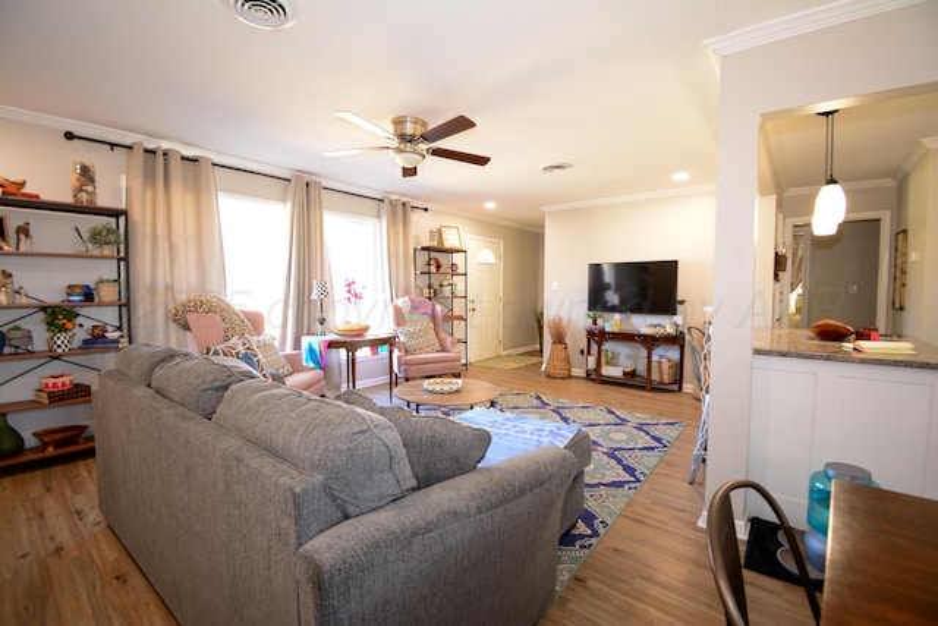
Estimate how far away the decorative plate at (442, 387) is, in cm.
332.0
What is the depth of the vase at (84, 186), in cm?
306.1
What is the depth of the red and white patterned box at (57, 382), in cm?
301.6
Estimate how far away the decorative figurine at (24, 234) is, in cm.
296.3
